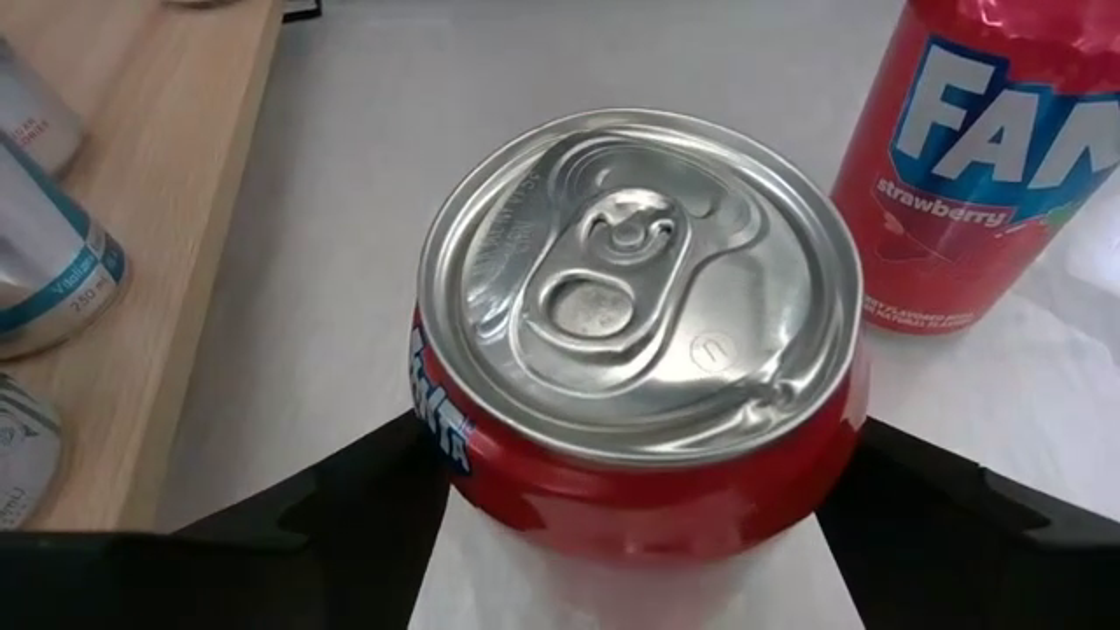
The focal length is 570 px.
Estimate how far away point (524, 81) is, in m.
0.32
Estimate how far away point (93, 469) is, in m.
0.15
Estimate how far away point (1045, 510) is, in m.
0.06
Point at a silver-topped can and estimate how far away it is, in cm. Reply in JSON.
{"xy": [63, 263], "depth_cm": 16.3}
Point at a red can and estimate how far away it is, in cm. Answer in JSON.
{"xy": [639, 373], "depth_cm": 7.3}
